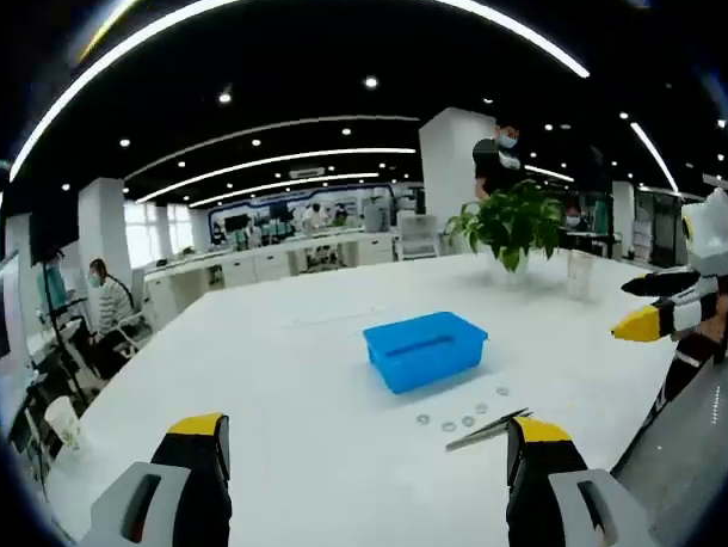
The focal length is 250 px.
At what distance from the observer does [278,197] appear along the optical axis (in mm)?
5479

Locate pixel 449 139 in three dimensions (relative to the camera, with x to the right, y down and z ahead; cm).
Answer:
(109.6, -179.4, 284.7)

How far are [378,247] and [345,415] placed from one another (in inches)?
111.71

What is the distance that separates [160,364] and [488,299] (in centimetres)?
100.7

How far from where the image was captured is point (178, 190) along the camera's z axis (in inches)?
175.51

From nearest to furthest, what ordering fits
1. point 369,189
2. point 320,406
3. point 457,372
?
point 320,406
point 457,372
point 369,189

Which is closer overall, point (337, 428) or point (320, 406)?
point (337, 428)

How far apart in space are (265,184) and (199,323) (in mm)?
5507

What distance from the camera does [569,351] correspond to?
15.94 inches

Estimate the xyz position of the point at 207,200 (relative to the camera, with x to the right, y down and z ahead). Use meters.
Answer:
(-3.886, -1.907, 5.202)

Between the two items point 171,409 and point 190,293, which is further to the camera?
point 190,293

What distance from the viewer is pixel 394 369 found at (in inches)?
13.60

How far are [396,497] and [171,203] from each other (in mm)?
6591

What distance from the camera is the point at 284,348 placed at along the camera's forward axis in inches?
20.63

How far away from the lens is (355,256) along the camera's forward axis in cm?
314.0

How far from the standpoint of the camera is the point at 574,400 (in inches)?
9.96

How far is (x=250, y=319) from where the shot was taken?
0.723 meters

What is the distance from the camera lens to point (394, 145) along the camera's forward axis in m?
4.371

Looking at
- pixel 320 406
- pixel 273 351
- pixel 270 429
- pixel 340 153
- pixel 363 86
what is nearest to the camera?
pixel 270 429

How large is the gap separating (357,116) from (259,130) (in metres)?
1.494

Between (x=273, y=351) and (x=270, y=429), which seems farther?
(x=273, y=351)

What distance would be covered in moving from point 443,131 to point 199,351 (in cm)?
353.2

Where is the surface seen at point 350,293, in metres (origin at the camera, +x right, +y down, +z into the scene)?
(-0.055, 0.079, 1.012)
